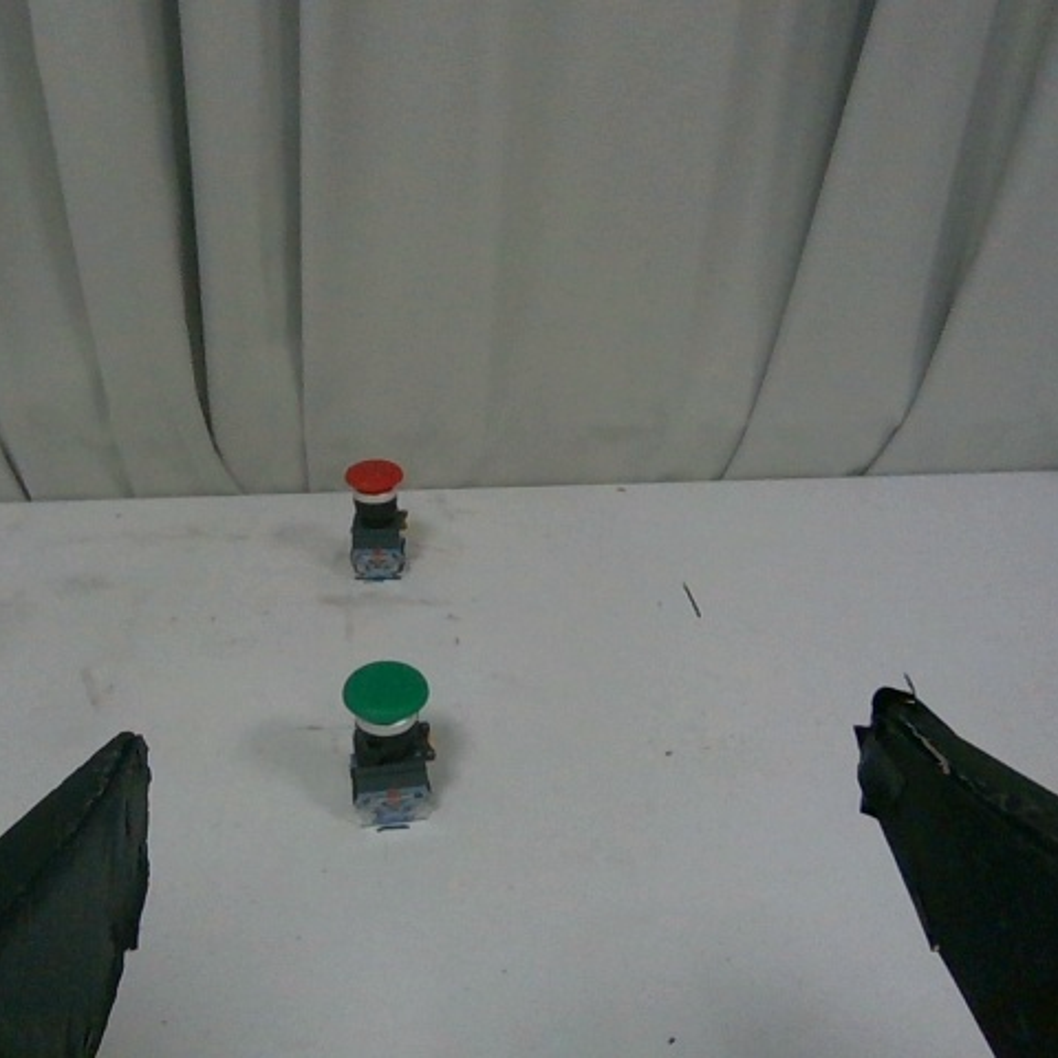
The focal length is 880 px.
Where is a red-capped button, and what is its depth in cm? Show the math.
Position in the image: (373, 474)
Edge pixels: (347, 477), (402, 477)
Size in the image = 402 - 347 = 55 px
Real size ≈ 3.7 cm
Depth = focal length · real size / size in the image = 880 · 3.7 / 55 = 59.2 cm
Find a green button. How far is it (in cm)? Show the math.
Position in the image: (384, 693)
Edge pixels: (342, 693), (426, 693)
Size in the image = 426 - 342 = 84 px
Real size ≈ 3.8 cm
Depth = focal length · real size / size in the image = 880 · 3.8 / 84 = 39.8 cm
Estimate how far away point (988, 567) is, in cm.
60.2
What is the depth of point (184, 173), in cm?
56.3
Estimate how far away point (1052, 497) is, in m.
0.68
